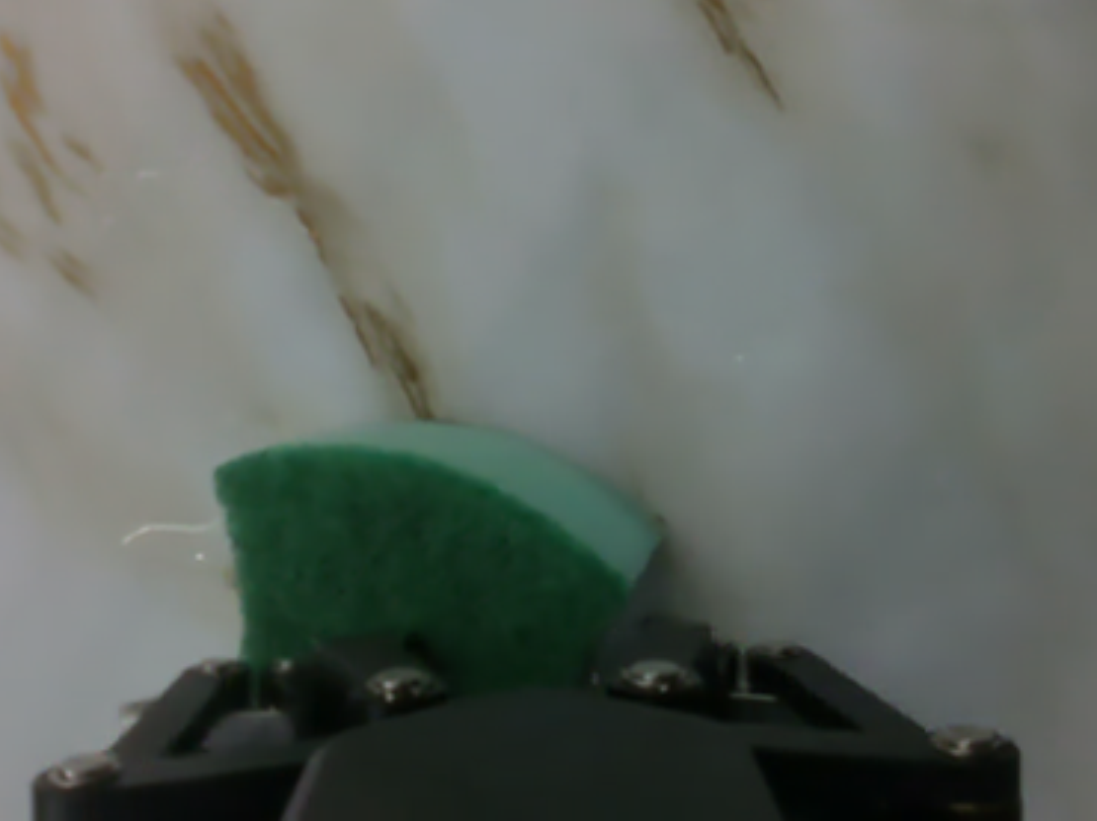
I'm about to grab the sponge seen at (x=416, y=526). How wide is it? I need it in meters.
Roughly 0.034 meters
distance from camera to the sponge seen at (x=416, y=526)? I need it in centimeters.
Roughly 20.2 centimeters
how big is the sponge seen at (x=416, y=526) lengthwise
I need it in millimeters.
Roughly 63 millimeters
